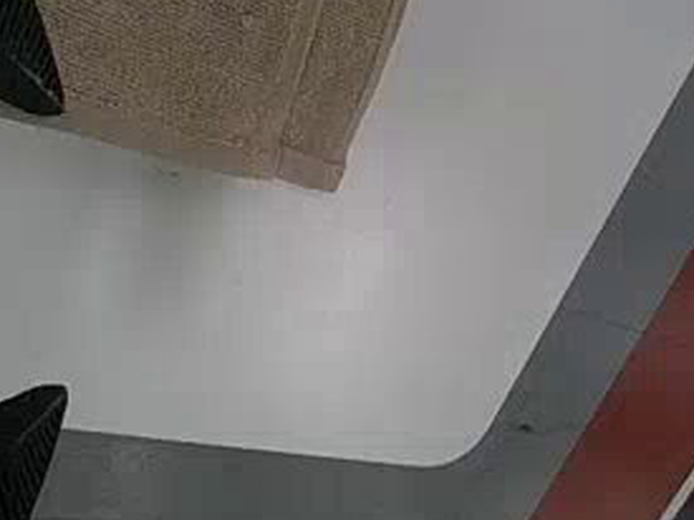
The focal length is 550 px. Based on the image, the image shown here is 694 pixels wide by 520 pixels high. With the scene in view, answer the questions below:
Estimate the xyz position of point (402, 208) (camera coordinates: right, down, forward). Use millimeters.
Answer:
(28, -28, 297)

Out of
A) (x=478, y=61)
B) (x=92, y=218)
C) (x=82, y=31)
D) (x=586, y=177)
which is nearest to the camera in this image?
(x=82, y=31)

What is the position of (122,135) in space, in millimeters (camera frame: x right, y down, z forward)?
(-89, -49, 206)

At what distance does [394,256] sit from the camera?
12.09 inches

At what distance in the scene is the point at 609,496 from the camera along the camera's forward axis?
7.615 feet

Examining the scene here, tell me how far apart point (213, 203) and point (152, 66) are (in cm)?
6.9

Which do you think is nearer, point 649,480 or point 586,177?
point 586,177

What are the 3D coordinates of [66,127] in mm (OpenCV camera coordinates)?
(-108, -51, 198)

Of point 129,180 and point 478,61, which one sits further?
point 478,61

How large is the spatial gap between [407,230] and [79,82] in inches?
7.10

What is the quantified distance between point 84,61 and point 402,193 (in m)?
0.167

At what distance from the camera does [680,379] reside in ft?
7.234

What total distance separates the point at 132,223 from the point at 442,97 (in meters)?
0.165

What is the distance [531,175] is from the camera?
0.328m

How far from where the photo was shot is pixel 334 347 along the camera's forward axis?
12.30 inches

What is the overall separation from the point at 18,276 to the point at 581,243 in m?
0.325

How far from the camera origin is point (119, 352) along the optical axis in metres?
0.255

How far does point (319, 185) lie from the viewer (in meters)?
0.260

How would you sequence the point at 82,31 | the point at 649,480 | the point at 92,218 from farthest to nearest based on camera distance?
the point at 649,480, the point at 92,218, the point at 82,31

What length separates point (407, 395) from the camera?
1.153ft

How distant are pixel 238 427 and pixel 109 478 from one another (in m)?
1.095

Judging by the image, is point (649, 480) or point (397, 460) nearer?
point (397, 460)

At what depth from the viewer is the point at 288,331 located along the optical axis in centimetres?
29.5
